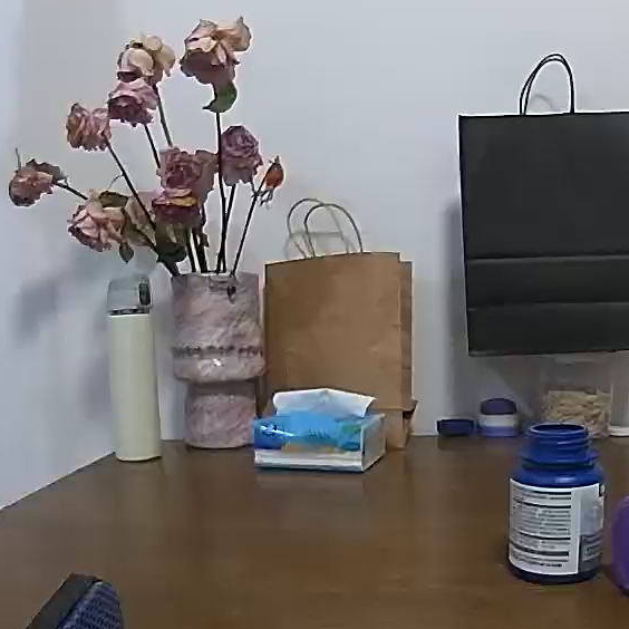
> How far should the jaws open to grab the blue bottle? (in cm) Answer in a sentence. If something is missing from the image, reply 'skip'.
The width of the blue bottle is 6.2 centimeters.
> The tissue box is how far from the camera? (in cm) Answer in a sentence. If something is missing from the image, reply 'skip'.
The distance between the lens and the tissue box is 76.9 centimeters.
